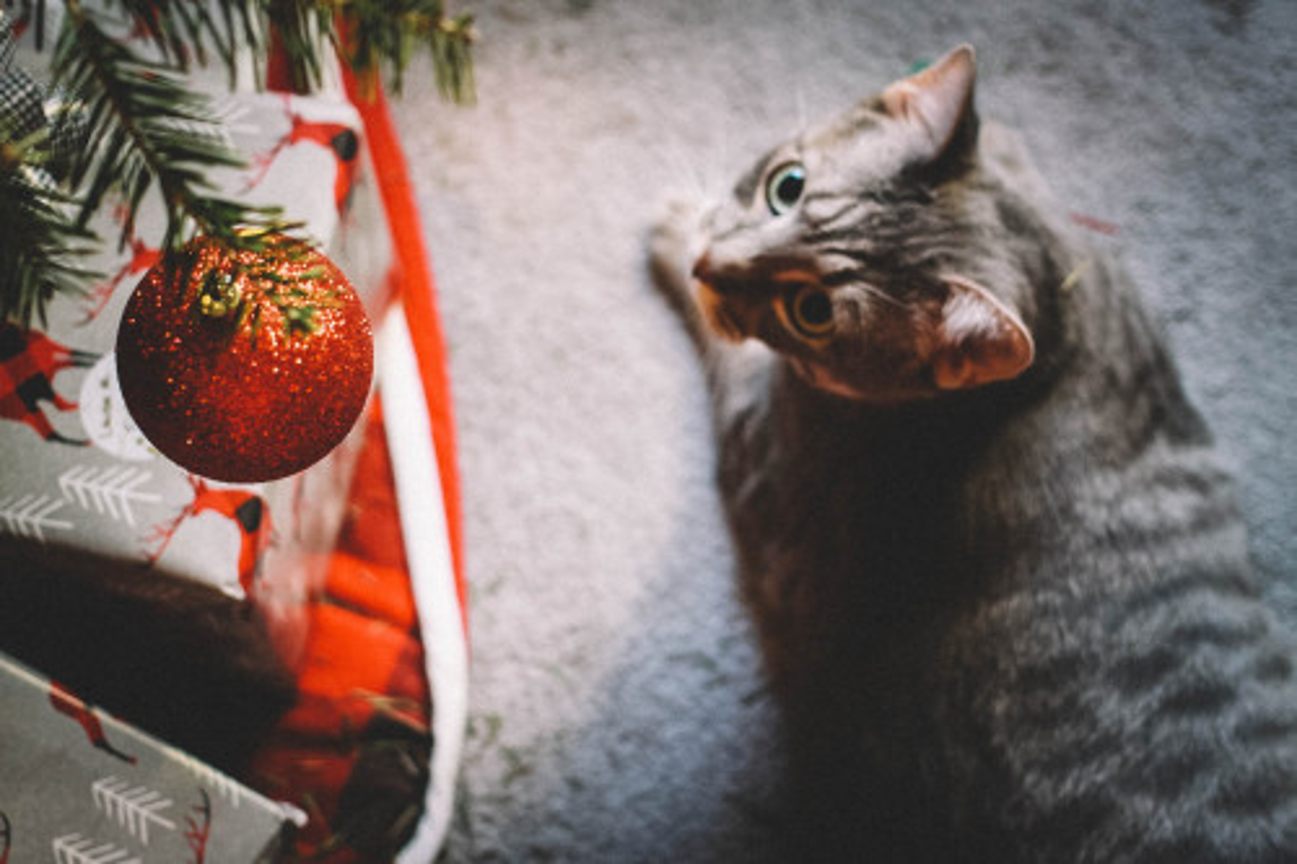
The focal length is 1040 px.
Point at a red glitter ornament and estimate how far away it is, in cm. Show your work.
Location: (245, 359)
Edges: (118, 359), (372, 356)
Apparent span = sqrt((372 - 118)^2 + (359 - 356)^2) = 254 px
Real span ≈ 7.5 cm
Distance = focal length * real span / apparent span = 1040 * 7.5 / 254 = 30.7 cm
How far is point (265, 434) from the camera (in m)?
0.314
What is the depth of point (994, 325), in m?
0.448
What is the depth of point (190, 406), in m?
0.308
